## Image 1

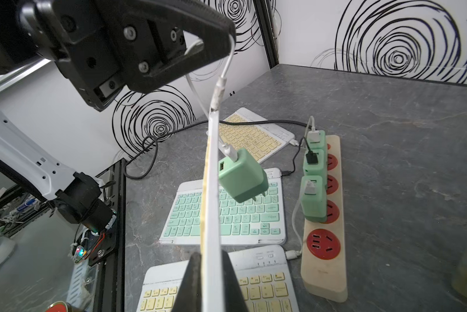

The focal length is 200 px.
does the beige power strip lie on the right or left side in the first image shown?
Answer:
right
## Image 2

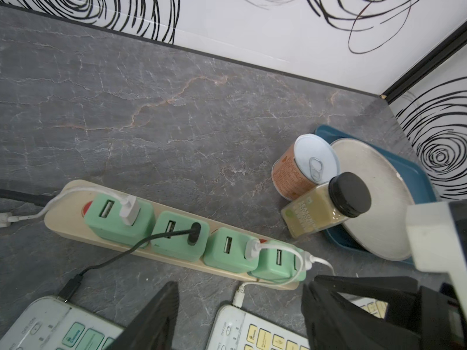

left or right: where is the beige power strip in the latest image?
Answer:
left
